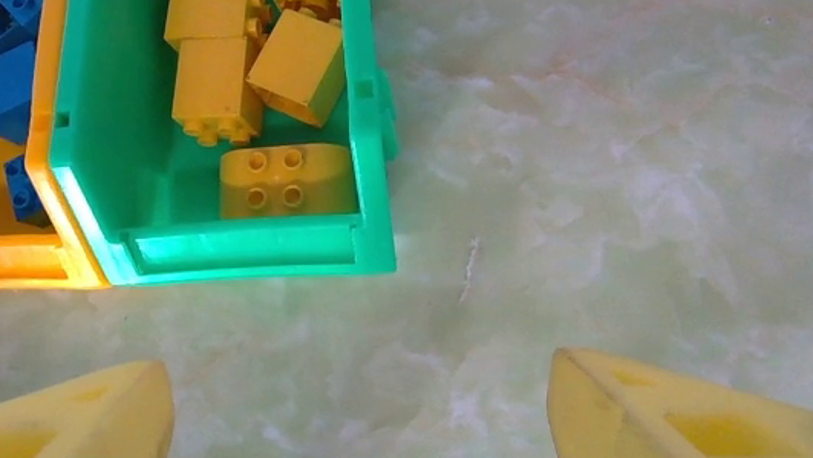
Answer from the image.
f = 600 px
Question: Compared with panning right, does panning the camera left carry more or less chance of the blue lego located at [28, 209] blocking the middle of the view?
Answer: more

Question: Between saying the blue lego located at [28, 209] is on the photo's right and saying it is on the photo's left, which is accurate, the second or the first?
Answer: the second

